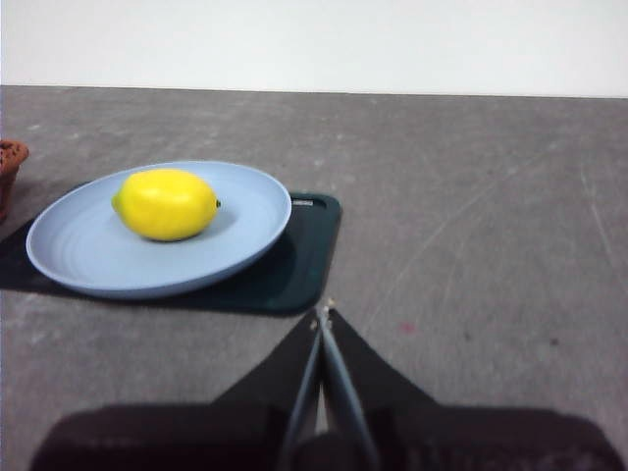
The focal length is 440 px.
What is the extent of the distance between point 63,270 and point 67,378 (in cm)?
8.8

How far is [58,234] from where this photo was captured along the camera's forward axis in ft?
1.157

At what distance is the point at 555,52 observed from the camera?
657 millimetres

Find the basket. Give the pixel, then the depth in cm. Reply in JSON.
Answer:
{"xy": [11, 158], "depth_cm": 37.9}

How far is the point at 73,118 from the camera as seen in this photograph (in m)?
0.638

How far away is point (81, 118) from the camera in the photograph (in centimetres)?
63.7

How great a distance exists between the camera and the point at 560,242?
36.4 centimetres

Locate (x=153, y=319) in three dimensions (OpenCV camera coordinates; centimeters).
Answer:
(-11.4, 5.8, 30.1)

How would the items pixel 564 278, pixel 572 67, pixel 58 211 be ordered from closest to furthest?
pixel 564 278
pixel 58 211
pixel 572 67

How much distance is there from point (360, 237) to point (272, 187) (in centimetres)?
9.0

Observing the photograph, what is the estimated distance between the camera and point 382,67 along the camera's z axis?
700 mm

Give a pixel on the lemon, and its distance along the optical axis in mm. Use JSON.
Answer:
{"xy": [165, 203], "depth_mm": 331}

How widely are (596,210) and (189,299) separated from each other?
36.0cm

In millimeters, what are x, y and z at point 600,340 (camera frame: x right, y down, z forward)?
(173, 67, 277)

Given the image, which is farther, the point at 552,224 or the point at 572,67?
the point at 572,67

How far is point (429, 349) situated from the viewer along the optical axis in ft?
0.898

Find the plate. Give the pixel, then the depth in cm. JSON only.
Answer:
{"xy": [69, 255], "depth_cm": 33.9}

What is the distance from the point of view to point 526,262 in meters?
0.343

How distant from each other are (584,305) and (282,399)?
0.952 feet

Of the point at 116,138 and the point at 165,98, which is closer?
the point at 116,138
